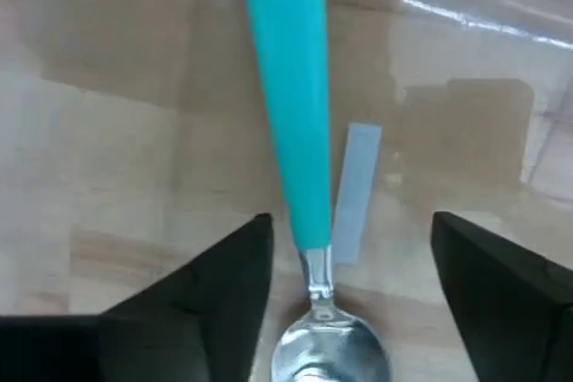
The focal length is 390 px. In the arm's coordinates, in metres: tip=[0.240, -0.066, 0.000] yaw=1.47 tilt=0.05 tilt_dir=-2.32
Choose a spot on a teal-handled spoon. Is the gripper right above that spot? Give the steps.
Teal-handled spoon: pixel (289, 98)
Going straight down, the gripper lands at: (361, 218)
Offset right in the picture: about -0.018 m
Offset up in the picture: about 0.039 m
Picture right, in the arm's axes = (cos(yaw), sin(yaw)) = (cos(1.47), sin(1.47)) = (0.101, 0.995)
Picture up, in the arm's axes = (-sin(yaw), cos(yaw)) = (-0.995, 0.101)
Move = offset right * picture right + offset up * picture up = -0.018 * (0.101, 0.995) + 0.039 * (-0.995, 0.101) = (-0.041, -0.014) m
Goal = tip + move = (0.240, -0.066) + (-0.041, -0.014) = (0.199, -0.080) m
Length of the move = sqrt((-0.041)^2 + (-0.014)^2) = 0.043 m
Lined up (within 0.02 m)? 0.043 >= 0.02, so no
